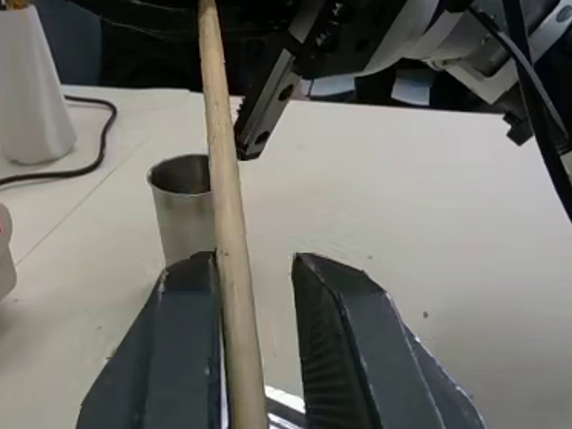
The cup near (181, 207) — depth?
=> 38.4 cm
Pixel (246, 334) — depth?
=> 8.9 cm
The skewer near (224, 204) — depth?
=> 10.2 cm
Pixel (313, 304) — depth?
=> 8.5 cm
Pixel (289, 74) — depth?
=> 19.9 cm
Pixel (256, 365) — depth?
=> 8.7 cm
